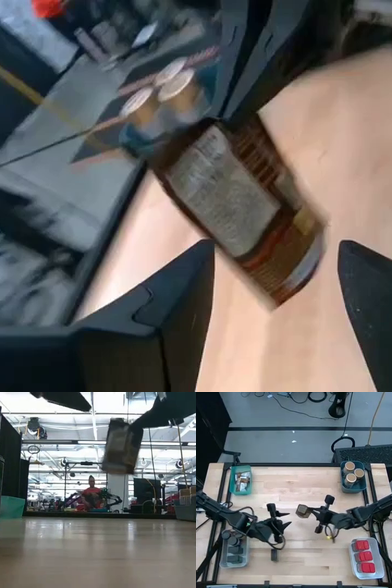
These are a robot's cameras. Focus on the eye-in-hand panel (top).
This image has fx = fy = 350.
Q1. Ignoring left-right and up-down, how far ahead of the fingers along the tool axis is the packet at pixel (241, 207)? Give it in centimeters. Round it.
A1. 8 centimeters

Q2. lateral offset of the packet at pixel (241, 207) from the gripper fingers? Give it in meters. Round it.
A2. Left: 0.01 meters

